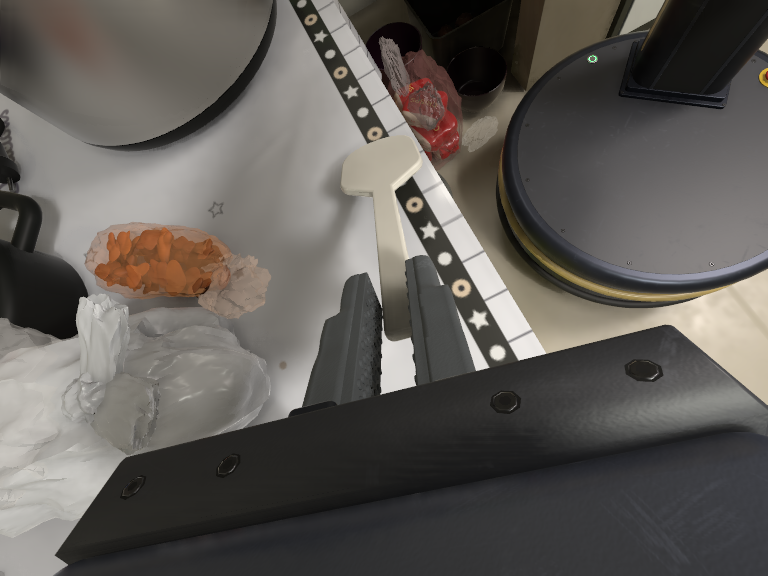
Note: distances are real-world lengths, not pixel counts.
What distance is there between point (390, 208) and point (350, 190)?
0.048 m

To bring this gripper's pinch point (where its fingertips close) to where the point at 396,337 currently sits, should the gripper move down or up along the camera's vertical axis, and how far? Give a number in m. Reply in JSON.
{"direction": "down", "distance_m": 0.021}

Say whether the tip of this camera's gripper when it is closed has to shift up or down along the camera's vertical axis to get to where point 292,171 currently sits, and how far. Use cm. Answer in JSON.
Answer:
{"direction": "up", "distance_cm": 10.3}

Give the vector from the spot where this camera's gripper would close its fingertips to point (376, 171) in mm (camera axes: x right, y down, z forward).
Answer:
(-9, -79, 95)

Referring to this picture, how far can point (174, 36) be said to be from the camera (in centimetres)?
27.4

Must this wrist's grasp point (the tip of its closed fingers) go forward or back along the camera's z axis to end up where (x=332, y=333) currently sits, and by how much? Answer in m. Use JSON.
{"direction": "back", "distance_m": 0.038}

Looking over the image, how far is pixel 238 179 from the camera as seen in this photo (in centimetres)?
33.9

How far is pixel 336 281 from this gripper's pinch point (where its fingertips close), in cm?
14.4

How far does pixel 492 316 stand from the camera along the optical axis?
0.262 m

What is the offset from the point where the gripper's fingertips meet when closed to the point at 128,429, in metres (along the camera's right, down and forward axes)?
(-0.123, 0.067, 0.015)

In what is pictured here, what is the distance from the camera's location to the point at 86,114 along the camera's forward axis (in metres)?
0.300

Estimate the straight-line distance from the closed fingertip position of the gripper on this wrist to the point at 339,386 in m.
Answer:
0.069

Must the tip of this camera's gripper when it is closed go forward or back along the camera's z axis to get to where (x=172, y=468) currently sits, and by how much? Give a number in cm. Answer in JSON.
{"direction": "back", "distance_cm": 8.5}

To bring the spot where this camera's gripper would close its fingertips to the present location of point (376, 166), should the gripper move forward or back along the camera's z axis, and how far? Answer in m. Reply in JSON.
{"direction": "forward", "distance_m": 0.101}

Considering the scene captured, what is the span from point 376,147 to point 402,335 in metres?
0.185

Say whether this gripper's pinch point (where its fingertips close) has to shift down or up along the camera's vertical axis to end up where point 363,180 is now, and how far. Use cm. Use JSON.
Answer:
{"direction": "up", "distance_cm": 7.1}

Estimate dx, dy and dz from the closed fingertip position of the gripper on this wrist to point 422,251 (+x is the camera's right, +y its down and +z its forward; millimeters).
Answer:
(26, -27, 129)

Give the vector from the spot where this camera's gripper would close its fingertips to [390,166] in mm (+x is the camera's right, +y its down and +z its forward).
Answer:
(1, -81, 94)

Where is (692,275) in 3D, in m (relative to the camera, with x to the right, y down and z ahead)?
(0.554, -0.022, 0.659)
